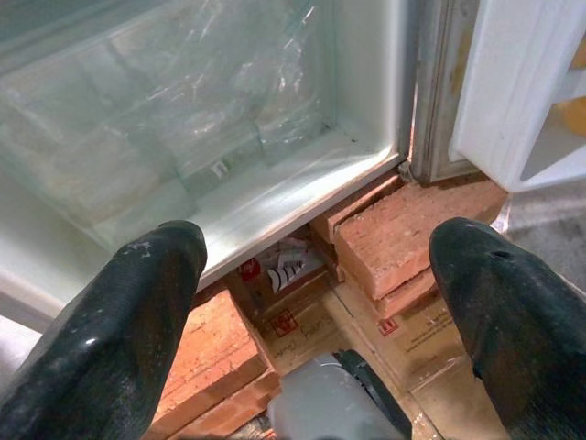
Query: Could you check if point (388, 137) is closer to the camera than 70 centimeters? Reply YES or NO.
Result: YES
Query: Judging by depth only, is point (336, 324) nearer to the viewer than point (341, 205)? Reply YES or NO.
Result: NO
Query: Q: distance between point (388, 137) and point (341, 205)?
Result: Best guess: 10 centimeters.
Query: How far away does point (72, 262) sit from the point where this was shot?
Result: It's about 38 centimeters away.
